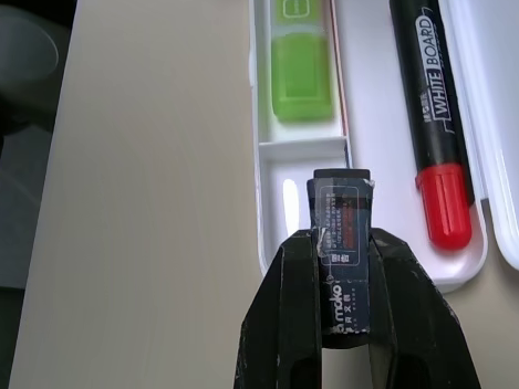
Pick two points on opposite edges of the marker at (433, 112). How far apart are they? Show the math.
True size ~ 1.7 cm
Opposite edges: (408, 117), (452, 110)
Apparent size = sqrt((452 - 408)**2 + (117 - 110)**2) = 45 px
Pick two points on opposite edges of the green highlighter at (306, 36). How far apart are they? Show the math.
True size ~ 2.3 cm
Opposite edges: (272, 39), (325, 35)
Apparent size = sqrt((325 - 272)**2 + (39 - 35)**2) = 53 px
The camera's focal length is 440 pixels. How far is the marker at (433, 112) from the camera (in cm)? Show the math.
Distance from the camera = focal length * true size / apparent size = 440 * 1.7 / 45 = 16.6 cm
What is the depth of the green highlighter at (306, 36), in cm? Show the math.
Distance from the camera = focal length * true size / apparent size = 440 * 2.3 / 53 = 19.1 cm
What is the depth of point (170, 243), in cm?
18.1
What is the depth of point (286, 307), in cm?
9.1
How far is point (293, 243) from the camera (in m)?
0.110
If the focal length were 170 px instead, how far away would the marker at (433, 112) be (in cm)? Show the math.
Distance from the camera = focal length * true size / apparent size = 170 * 1.7 / 45 = 6.4 cm
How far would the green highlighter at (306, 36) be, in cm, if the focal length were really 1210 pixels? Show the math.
Distance from the camera = focal length * true size / apparent size = 1210 * 2.3 / 53 = 52.5 cm
